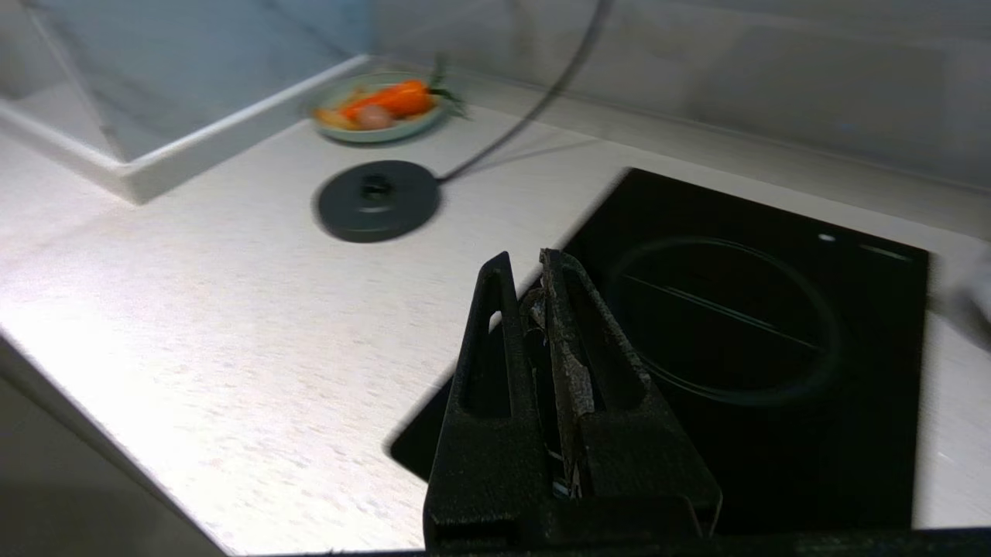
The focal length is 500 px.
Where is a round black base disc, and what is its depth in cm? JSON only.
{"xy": [380, 198], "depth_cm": 55.1}
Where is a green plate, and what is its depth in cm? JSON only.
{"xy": [376, 82], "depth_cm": 73.4}
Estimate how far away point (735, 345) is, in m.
0.405
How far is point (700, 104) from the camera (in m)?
0.627
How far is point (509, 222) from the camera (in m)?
0.535
